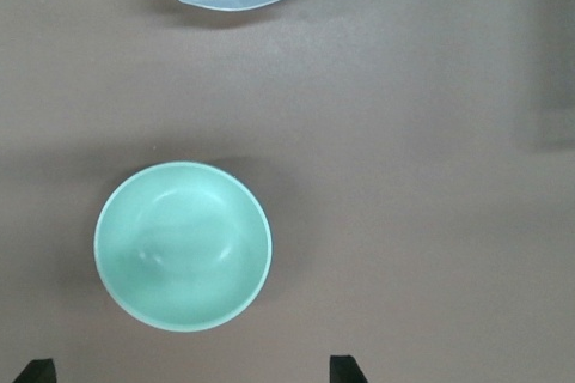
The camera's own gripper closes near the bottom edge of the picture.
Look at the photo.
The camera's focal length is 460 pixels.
[INFO] fingertip plane to the green bowl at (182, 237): 9 inches
[INFO] required lateral move for the green bowl: left
